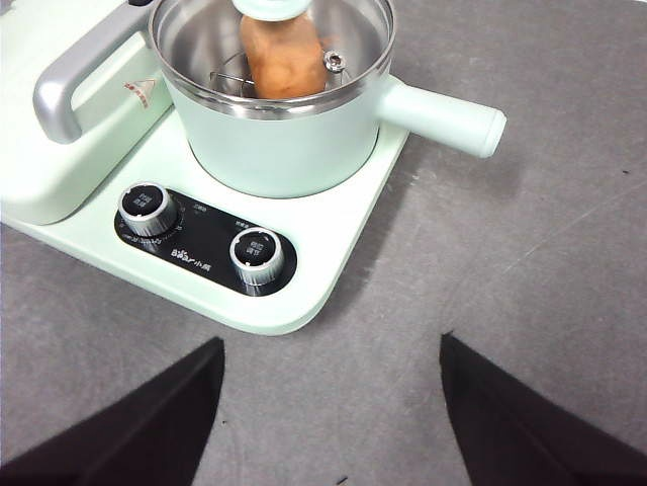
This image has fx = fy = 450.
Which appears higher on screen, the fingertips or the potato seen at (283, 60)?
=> the potato seen at (283, 60)
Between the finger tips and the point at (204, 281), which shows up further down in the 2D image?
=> the finger tips
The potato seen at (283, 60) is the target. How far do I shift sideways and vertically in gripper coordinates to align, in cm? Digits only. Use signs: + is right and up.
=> -3.2, 7.4
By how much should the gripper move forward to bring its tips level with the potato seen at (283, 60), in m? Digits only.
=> 0.215
